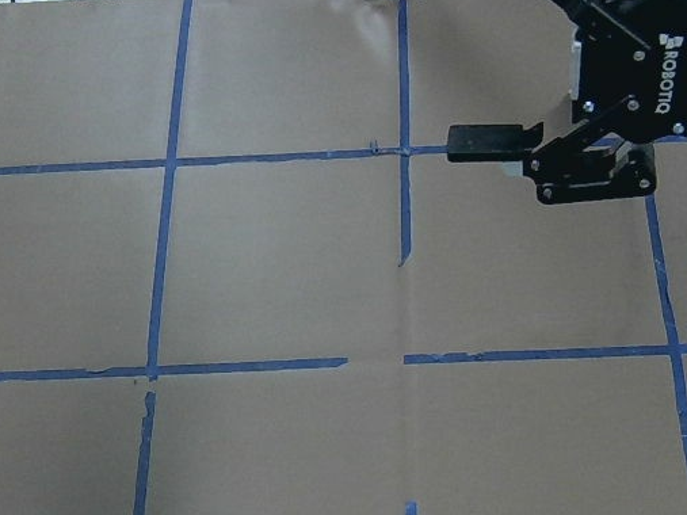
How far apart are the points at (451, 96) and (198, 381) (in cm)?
40.7
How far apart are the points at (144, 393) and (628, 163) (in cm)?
55.3
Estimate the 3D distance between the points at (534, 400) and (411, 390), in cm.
11.2
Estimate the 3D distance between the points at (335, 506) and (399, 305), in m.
0.20
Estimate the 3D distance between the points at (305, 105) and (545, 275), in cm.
32.5
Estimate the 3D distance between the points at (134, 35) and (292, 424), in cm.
51.5
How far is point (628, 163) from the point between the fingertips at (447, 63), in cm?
10.4
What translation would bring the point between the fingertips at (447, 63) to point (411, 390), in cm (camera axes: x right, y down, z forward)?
-0.7, 16.2, 42.0
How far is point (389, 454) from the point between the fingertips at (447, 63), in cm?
45.5
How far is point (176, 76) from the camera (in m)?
1.04
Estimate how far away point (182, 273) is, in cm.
94.0
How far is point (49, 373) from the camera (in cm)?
90.0
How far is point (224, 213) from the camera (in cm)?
96.2
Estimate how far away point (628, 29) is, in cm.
40.4
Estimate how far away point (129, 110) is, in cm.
103.1
